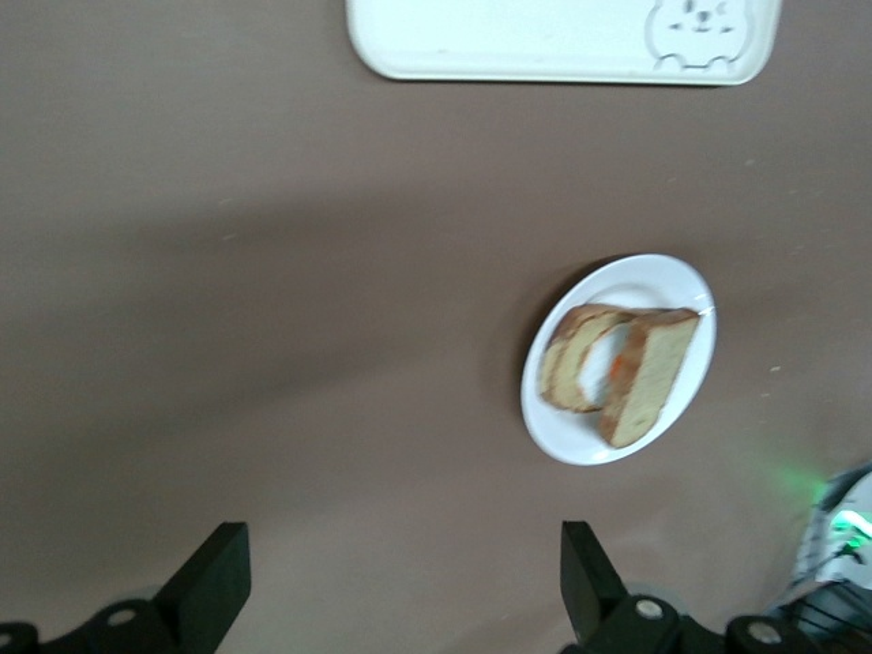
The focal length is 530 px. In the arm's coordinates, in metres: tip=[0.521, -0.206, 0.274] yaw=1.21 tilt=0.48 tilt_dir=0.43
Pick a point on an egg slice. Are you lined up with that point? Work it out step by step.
Egg slice: at (572, 356)
Spot straight below the gripper: (298, 277)
Offset right in the picture ≈ 0.229 m
Offset up in the picture ≈ -0.094 m
Picture right, in the arm's axes = (cos(yaw), sin(yaw)) = (cos(1.21), sin(1.21)) = (0.353, 0.936)
Picture up, in the arm's axes = (-sin(yaw), cos(yaw)) = (-0.936, 0.353)
Move = offset right · picture right + offset up · picture up = 0.229 · (0.353, 0.936) + (-0.094) · (-0.936, 0.353) = (0.169, 0.181) m
Target = tip + move = (0.521, -0.206) + (0.169, 0.181) = (0.690, -0.025) m
Distance to move = √(0.169² + 0.181²) = 0.248 m
Lined up (within 0.02 m)? 0.248 ≥ 0.02, so no
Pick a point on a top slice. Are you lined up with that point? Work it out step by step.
Top slice: at (650, 375)
Spot straight below the gripper: (298, 277)
Offset right in the picture ≈ 0.293 m
Offset up in the picture ≈ -0.111 m
Picture right, in the arm's axes = (cos(yaw), sin(yaw)) = (cos(1.21), sin(1.21)) = (0.353, 0.936)
Picture up, in the arm's axes = (-sin(yaw), cos(yaw)) = (-0.936, 0.353)
Move = offset right · picture right + offset up · picture up = 0.293 · (0.353, 0.936) + (-0.111) · (-0.936, 0.353) = (0.207, 0.235) m
Target = tip + move = (0.521, -0.206) + (0.207, 0.235) = (0.728, 0.029) m
Distance to move = √(0.207² + 0.235²) = 0.313 m
Lined up (within 0.02 m)? 0.313 ≥ 0.02, so no
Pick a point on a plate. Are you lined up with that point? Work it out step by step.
Plate: at (675, 279)
Spot straight below the gripper: (298, 277)
Offset right in the picture ≈ 0.348 m
Offset up in the picture ≈ -0.041 m
Picture right, in the arm's axes = (cos(yaw), sin(yaw)) = (cos(1.21), sin(1.21)) = (0.353, 0.936)
Picture up, in the arm's axes = (-sin(yaw), cos(yaw)) = (-0.936, 0.353)
Move = offset right · picture right + offset up · picture up = 0.348 · (0.353, 0.936) + (-0.041) · (-0.936, 0.353) = (0.161, 0.311) m
Target = tip + move = (0.521, -0.206) + (0.161, 0.311) = (0.682, 0.105) m
Distance to move = √(0.161² + 0.311²) = 0.350 m
Lined up (within 0.02 m)? 0.350 ≥ 0.02, so no
